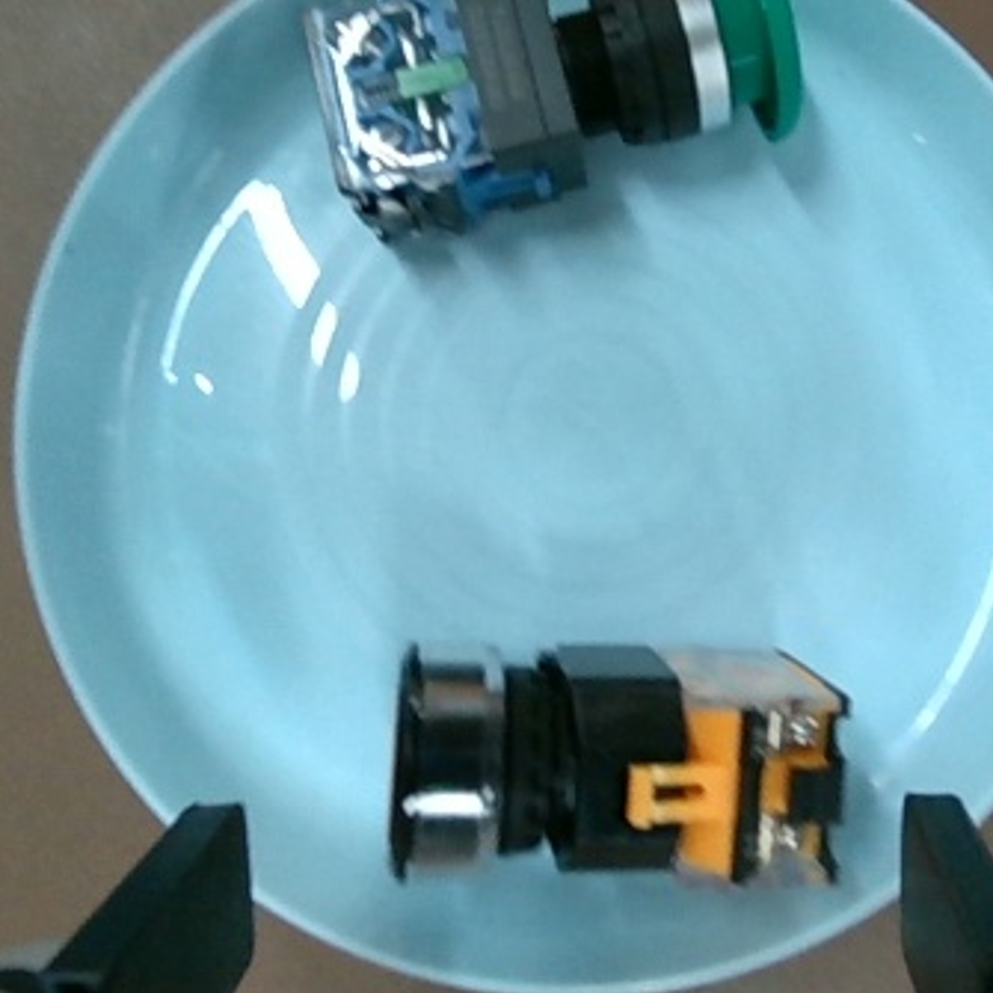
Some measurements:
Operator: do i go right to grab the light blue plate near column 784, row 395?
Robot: yes
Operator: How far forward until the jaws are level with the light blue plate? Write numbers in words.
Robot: fifty-one millimetres
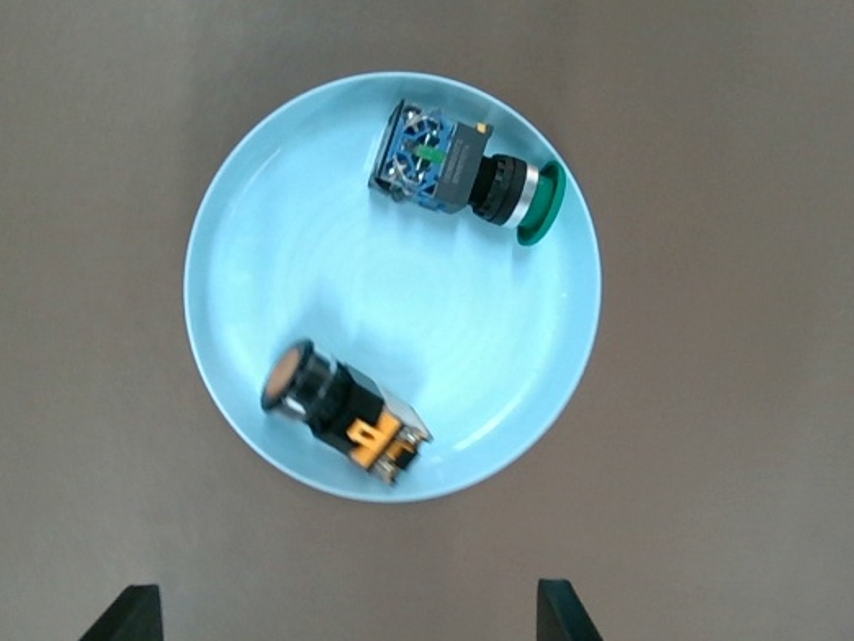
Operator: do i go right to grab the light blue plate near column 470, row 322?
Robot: yes
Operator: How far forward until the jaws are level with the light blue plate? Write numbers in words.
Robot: one hundred forty-two millimetres
